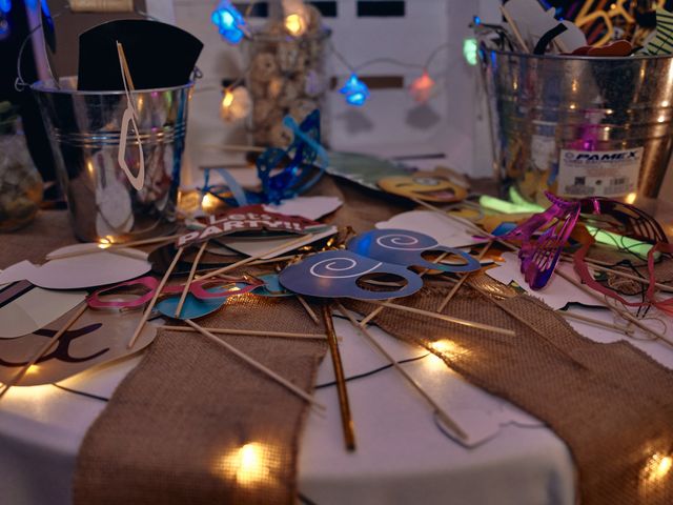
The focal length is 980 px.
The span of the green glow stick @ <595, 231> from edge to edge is 5 millimetres.
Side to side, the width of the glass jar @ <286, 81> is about 122 millimetres.
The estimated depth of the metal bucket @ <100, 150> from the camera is 1130 millimetres.
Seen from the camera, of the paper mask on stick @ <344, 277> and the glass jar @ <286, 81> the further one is the glass jar.
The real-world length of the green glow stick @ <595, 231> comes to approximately 204 millimetres.
